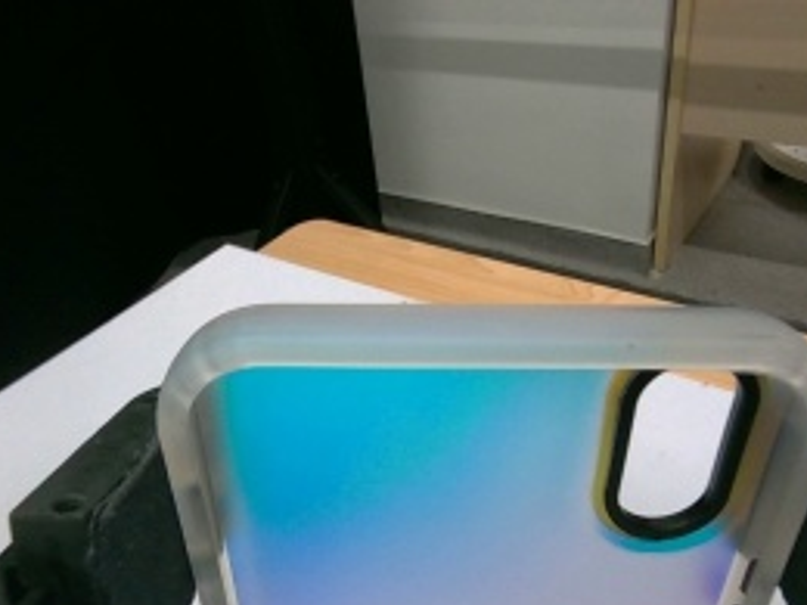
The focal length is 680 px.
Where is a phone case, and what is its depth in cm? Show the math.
Location: (448, 600)
Opposite edges: (184, 524), (799, 524)
Size in the image = 799 − 184 = 615 px
True size ≈ 6.8 cm
Depth = focal length × true size ÷ size in the image = 680 × 6.8 ÷ 615 = 7.5 cm
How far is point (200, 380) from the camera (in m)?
0.07
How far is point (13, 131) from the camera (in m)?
1.13
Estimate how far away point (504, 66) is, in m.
1.45
